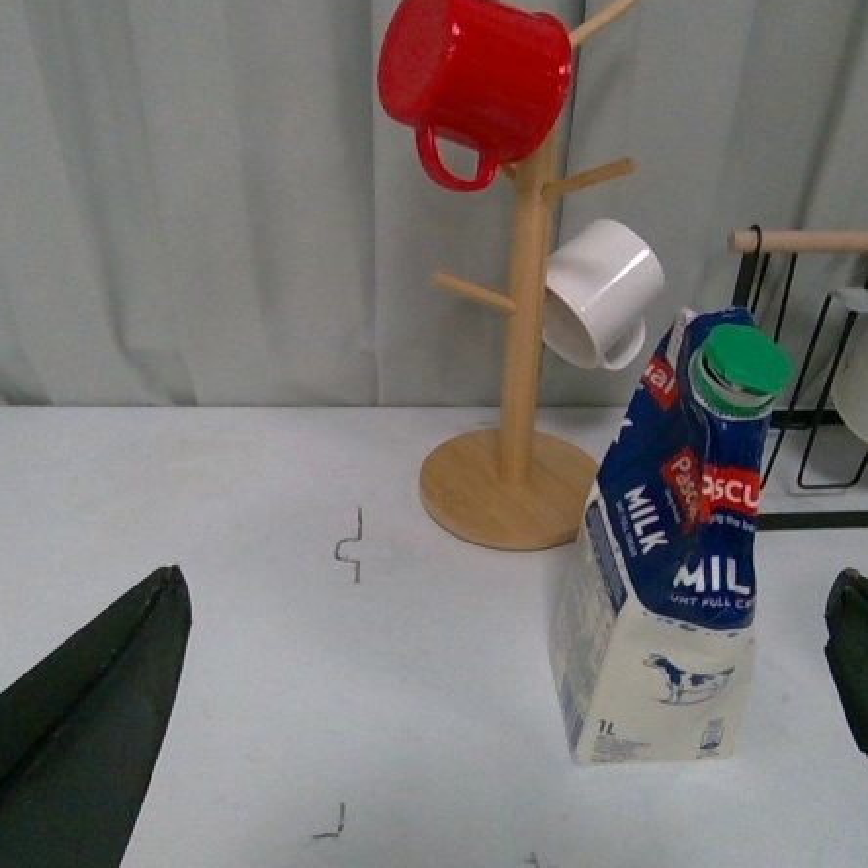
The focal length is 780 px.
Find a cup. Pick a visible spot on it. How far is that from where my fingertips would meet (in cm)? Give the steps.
Where the fingertips would meet: at (491, 576), depth ≈ 10.2 cm
Cup: at (476, 71), depth ≈ 34.9 cm
Ahead = object depth − fingertip depth = 34.9 − 10.2 = 24.7 cm
Right of the fingertips ≈ 1.5 cm
Down from the fingertips ≈ -17.4 cm
Straight-line distance = √(ahead² + right² + down²) = √(24.7² + 1.5² + (-17.4)²) = 30.3 cm
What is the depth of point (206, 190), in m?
0.506
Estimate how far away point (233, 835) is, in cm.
33.7
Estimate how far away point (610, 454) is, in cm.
36.4
